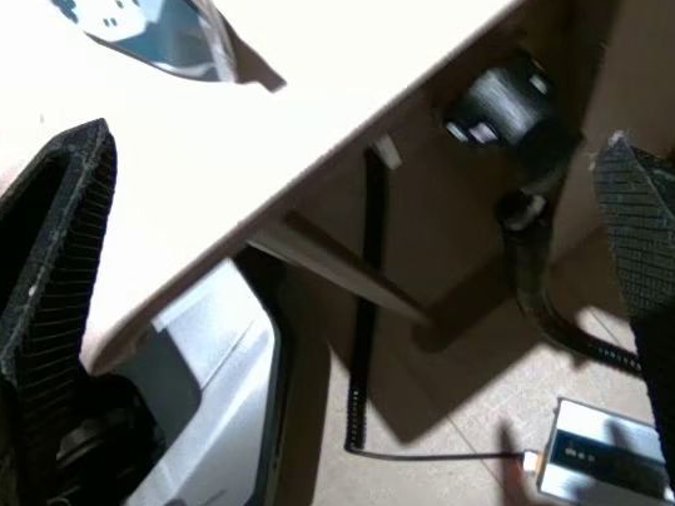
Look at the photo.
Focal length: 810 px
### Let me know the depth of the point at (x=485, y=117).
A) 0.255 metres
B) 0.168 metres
A

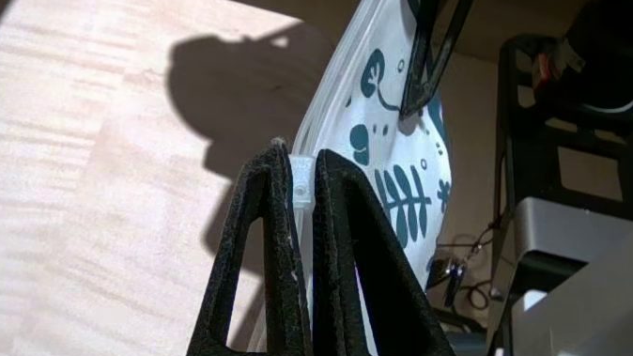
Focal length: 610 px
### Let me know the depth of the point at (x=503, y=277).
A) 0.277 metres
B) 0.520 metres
B

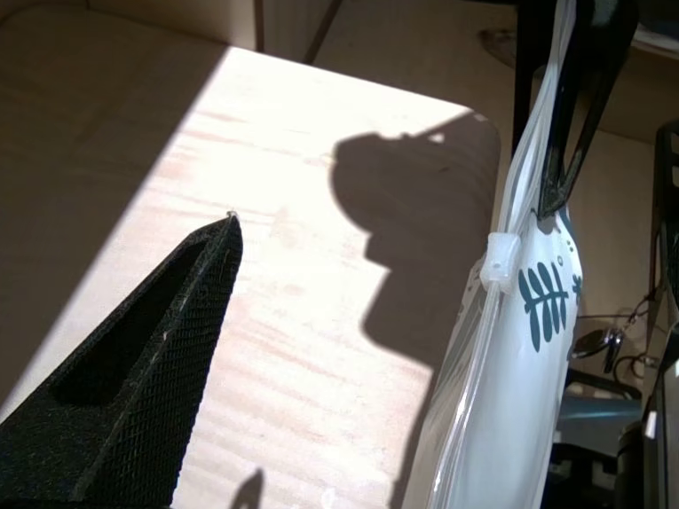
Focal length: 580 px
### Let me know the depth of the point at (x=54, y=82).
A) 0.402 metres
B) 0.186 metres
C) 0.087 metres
A

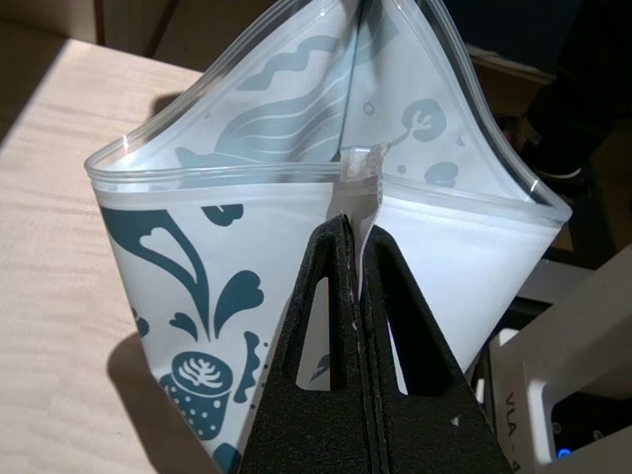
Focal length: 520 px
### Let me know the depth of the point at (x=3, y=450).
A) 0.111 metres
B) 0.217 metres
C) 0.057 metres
B

